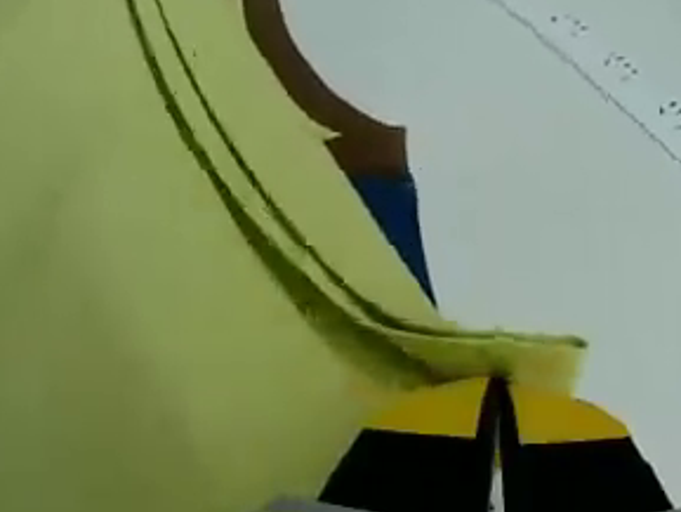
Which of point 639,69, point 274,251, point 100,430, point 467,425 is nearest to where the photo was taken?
point 467,425

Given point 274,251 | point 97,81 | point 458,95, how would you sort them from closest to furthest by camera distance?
point 274,251, point 97,81, point 458,95

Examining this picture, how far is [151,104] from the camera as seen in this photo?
0.527ft

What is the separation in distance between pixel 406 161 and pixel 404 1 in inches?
4.21

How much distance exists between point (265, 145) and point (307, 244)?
0.039 meters

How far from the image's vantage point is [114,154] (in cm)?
14.9

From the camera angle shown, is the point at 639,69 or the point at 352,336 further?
the point at 639,69

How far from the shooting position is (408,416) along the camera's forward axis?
9.7 cm

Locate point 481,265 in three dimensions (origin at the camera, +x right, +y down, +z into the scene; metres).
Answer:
(0.044, 0.003, 0.153)

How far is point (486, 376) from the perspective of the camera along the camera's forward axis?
0.115 m

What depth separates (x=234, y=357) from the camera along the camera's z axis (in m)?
0.124

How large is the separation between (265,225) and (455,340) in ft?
0.204

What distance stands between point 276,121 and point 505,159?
0.086 m

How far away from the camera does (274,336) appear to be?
129 millimetres

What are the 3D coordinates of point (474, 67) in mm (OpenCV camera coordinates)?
(58, -83, 202)

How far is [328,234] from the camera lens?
143 mm

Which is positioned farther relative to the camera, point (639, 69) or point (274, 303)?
point (639, 69)

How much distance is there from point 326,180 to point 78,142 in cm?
8.7

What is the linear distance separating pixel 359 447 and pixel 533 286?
0.293 feet

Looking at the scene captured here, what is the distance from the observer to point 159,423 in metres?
0.119

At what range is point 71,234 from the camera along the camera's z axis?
5.42 inches

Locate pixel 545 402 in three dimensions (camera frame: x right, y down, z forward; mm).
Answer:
(40, 32, 95)

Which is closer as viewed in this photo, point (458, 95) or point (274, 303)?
point (274, 303)
